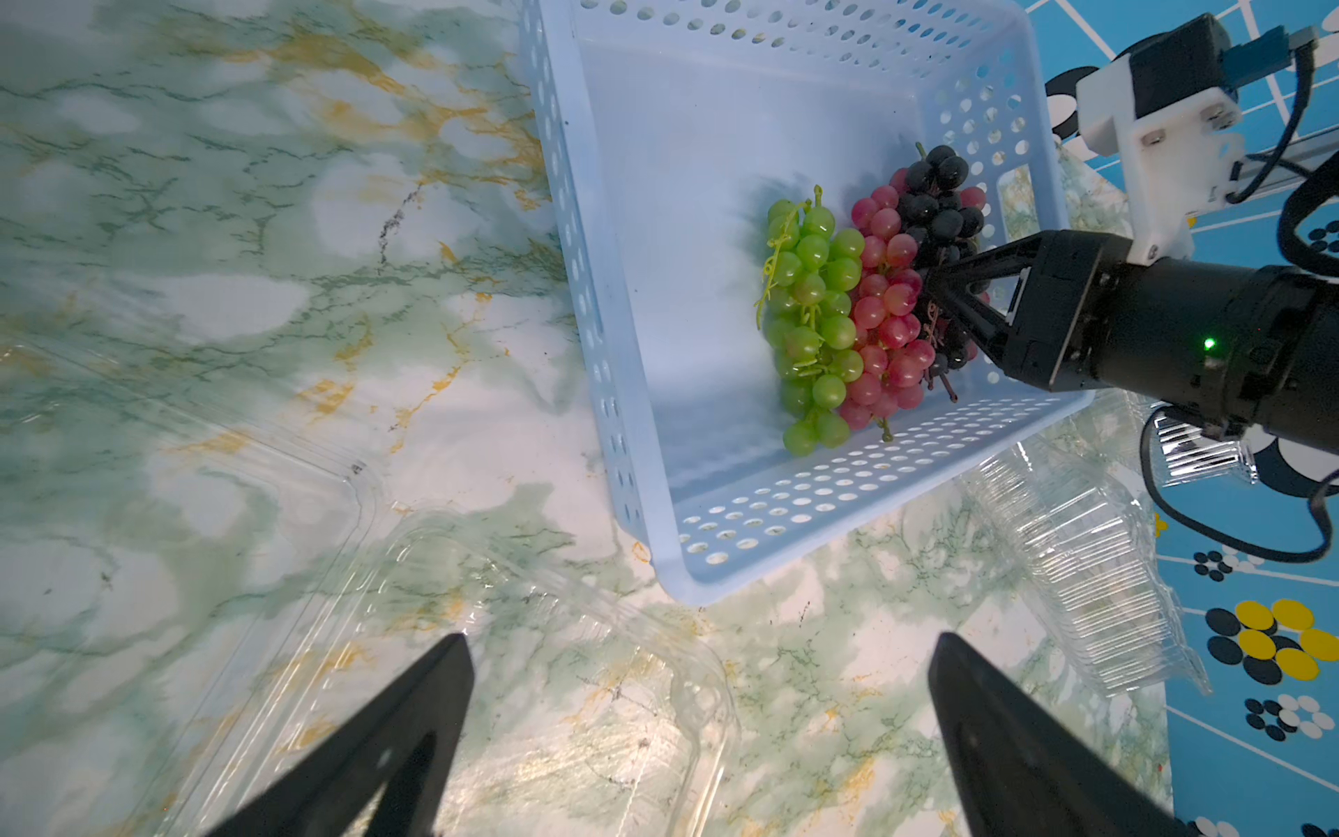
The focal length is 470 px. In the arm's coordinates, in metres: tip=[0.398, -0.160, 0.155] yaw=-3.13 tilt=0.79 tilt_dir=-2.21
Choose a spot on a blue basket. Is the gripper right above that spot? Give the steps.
Blue basket: at (704, 106)
Spot straight below the gripper: (532, 549)
Error right in the picture ≈ 0.084 m
Error up in the picture ≈ 0.229 m
Picture right, in the arm's axes = (cos(yaw), sin(yaw)) = (cos(-3.13), sin(-3.13)) = (-1.000, -0.012)
Picture up, in the arm's axes = (-sin(yaw), cos(yaw)) = (0.012, -1.000)
Move = error right × picture right + error up × picture up = 0.084 × (-1.000, -0.012) + 0.229 × (0.012, -1.000) = (-0.081, -0.230) m
Goal = tip + move = (0.398, -0.160) + (-0.081, -0.230) = (0.317, -0.390) m
Length of the move = √((-0.081)² + (-0.230)²) = 0.244 m
Lined up (within 0.02 m)? 0.244 ≥ 0.02, so no
